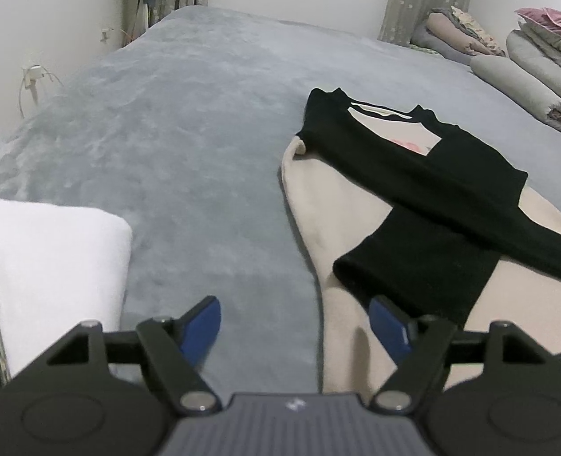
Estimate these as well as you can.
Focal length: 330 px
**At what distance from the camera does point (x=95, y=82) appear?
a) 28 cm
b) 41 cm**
b

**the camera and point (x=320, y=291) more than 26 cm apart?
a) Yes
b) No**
b

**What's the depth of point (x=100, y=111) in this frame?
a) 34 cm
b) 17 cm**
a

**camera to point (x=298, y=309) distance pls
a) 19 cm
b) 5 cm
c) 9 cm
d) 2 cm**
a

